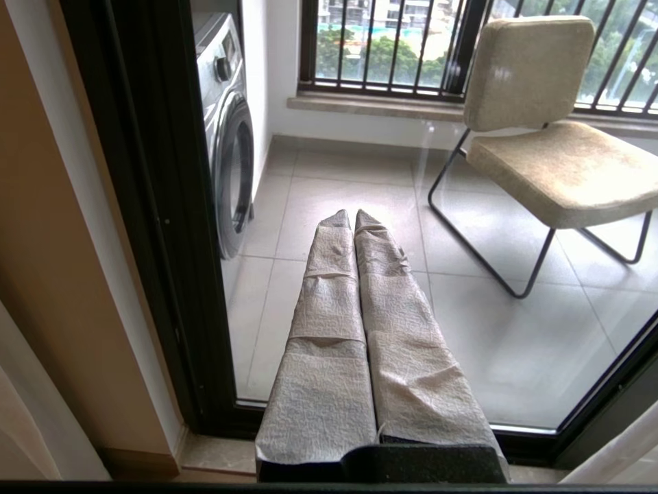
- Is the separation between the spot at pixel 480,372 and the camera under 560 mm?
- no
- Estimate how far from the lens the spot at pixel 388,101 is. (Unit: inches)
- approx. 83.1 in
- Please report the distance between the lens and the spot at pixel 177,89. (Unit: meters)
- approx. 0.595 m
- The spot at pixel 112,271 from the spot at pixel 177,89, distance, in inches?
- approx. 10.8 in
